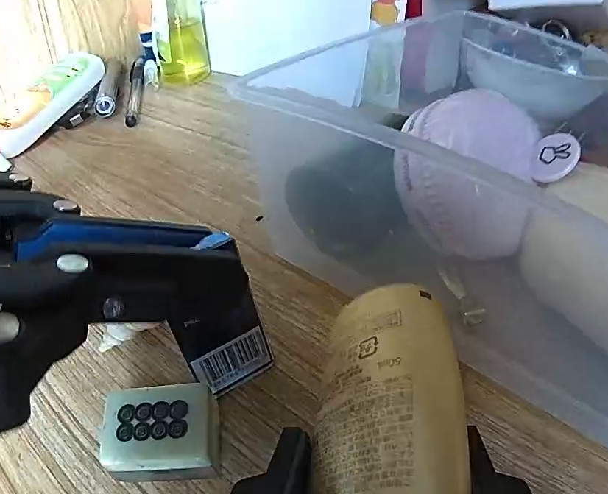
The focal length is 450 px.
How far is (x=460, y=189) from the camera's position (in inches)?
3.88

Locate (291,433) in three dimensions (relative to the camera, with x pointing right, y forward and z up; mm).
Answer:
(-4, 102, -44)

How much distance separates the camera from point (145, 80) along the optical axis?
0.353m

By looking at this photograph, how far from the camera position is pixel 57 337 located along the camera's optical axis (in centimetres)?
7.6

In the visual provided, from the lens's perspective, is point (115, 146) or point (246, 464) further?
point (115, 146)

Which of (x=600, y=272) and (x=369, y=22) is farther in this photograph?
(x=369, y=22)

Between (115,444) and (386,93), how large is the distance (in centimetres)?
17.7

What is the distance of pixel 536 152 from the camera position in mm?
137

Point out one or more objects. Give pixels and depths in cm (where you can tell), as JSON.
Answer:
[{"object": "pale green cube", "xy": [160, 433], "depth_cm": 11.4}, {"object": "clear bin", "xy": [604, 311]}, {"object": "gold tube", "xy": [386, 430], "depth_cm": 8.8}]

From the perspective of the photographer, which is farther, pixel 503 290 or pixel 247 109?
pixel 247 109

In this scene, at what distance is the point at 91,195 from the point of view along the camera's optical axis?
0.777 feet

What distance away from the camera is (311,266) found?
0.172 m

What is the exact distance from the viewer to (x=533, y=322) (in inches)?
4.24

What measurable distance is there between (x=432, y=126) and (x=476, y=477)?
0.107 metres

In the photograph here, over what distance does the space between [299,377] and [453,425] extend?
2.52 inches

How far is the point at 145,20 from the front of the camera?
13.90 inches

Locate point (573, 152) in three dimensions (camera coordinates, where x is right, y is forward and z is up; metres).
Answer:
(0.083, 0.124, 0.034)

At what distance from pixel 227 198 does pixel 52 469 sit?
0.468ft
